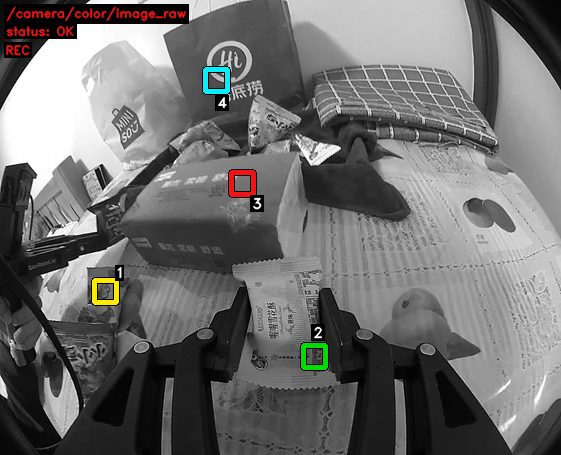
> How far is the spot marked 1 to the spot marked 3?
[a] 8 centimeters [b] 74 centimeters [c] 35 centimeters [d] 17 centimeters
[d] 17 centimeters
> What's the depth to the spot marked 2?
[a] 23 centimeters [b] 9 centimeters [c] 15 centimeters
[b] 9 centimeters
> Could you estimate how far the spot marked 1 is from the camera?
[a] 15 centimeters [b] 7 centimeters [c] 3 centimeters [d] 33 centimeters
[a] 15 centimeters
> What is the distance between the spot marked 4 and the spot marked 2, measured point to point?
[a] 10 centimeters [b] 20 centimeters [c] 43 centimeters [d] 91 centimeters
[c] 43 centimeters
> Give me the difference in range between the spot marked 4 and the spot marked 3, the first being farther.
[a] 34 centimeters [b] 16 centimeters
[b] 16 centimeters
